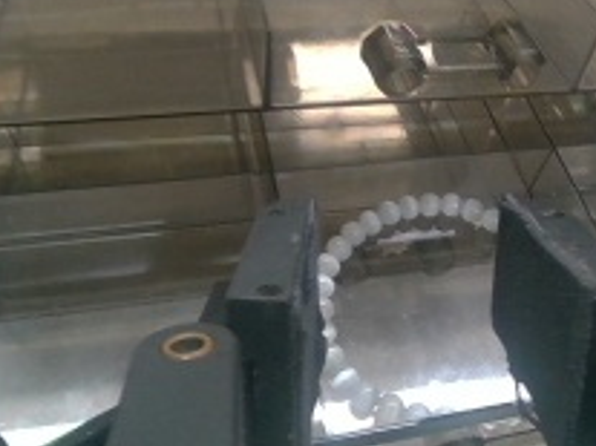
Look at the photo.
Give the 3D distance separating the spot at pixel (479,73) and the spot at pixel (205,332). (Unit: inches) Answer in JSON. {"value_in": 3.2}
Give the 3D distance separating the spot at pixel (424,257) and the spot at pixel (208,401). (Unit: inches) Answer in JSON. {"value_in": 5.3}
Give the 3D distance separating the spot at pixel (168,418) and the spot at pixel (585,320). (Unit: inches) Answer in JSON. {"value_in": 2.0}
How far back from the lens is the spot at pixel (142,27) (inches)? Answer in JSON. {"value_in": 4.6}
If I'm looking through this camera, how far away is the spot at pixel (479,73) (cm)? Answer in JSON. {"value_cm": 12.4}
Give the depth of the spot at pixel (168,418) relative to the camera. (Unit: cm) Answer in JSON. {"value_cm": 6.1}
